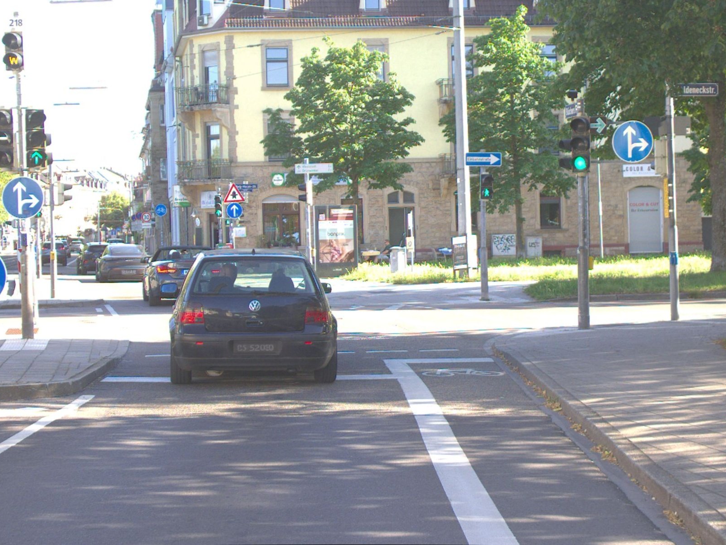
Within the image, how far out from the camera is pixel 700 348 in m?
17.7

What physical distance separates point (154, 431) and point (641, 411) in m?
3.90

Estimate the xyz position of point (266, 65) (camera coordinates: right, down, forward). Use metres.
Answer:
(-4.59, -9.75, 73.73)

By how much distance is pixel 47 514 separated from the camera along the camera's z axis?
8.52 m

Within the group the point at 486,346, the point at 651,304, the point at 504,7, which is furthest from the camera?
the point at 504,7

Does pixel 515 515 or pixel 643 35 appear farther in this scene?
pixel 643 35

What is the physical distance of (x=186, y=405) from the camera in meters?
14.0

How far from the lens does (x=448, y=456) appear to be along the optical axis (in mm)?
10817

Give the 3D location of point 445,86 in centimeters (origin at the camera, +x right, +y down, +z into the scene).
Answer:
(397, -883, 7464)

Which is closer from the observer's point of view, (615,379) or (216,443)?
(216,443)

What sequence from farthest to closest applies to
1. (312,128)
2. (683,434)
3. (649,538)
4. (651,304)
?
(312,128) > (651,304) > (683,434) > (649,538)

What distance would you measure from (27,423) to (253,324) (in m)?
3.00

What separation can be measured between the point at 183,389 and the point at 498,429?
4160 mm

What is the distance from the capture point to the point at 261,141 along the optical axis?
7381cm

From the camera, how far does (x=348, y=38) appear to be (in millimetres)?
74085

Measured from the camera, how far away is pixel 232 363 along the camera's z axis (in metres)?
14.8

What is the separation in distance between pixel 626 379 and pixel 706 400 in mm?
2182

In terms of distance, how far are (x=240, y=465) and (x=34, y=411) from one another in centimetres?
368

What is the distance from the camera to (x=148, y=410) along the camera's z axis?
1349 cm

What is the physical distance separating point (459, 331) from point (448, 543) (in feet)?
51.2

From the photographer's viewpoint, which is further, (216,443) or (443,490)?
(216,443)

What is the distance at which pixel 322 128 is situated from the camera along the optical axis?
5978cm

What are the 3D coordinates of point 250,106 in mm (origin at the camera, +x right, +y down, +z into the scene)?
(-5325, -7830, 73697)
